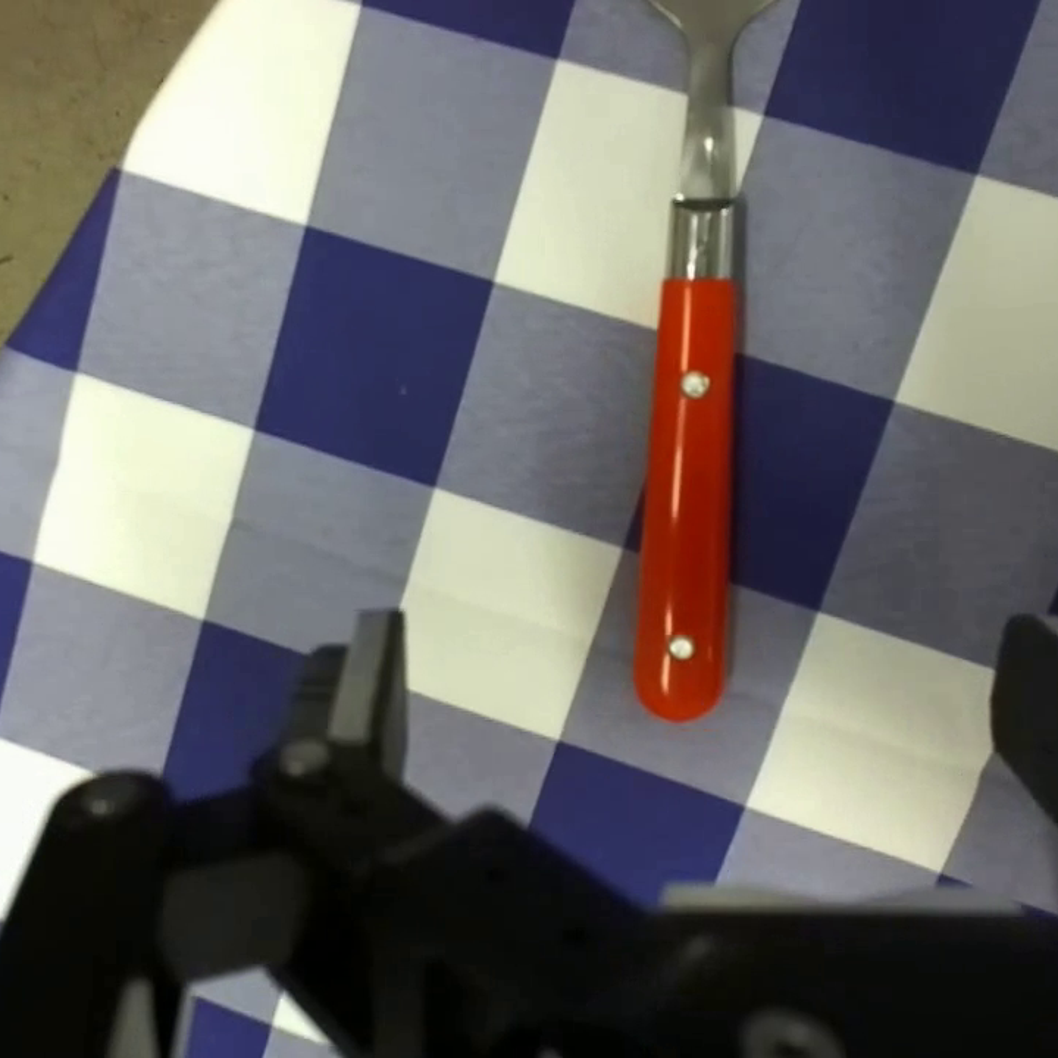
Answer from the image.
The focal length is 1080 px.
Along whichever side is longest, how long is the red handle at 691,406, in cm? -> Maybe 8.4 centimeters.
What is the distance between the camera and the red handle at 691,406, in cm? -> That's 20.1 centimeters.
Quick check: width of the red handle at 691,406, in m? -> Maybe 0.016 meters.
